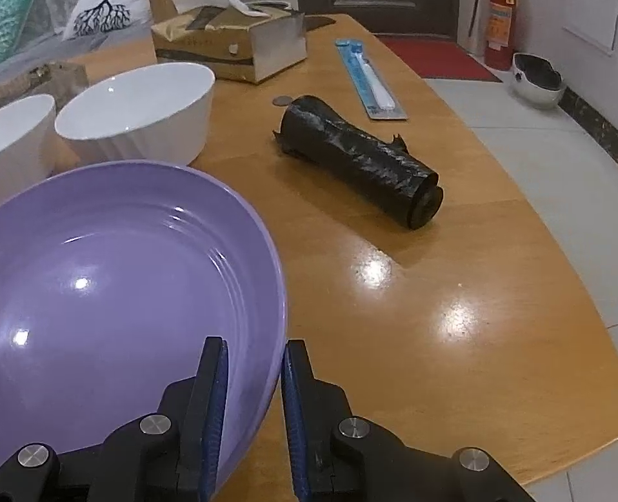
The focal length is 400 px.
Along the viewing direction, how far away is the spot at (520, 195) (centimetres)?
25.9 centimetres
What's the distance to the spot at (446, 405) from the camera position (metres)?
0.161 metres
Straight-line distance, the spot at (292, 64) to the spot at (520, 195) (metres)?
0.294 metres
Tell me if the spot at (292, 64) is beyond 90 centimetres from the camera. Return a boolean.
False
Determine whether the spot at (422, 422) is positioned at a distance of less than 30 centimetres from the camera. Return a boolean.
True
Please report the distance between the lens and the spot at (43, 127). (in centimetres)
24.1 centimetres
